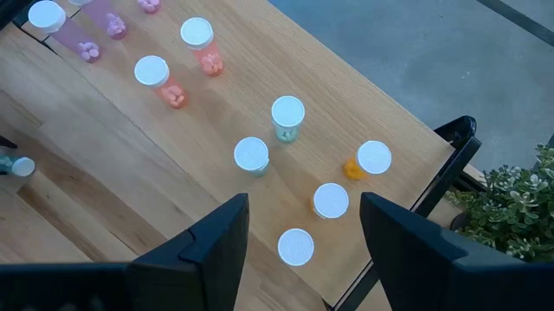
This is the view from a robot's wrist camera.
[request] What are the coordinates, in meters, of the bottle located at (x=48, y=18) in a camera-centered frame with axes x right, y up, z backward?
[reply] (-0.197, 0.116, -0.234)
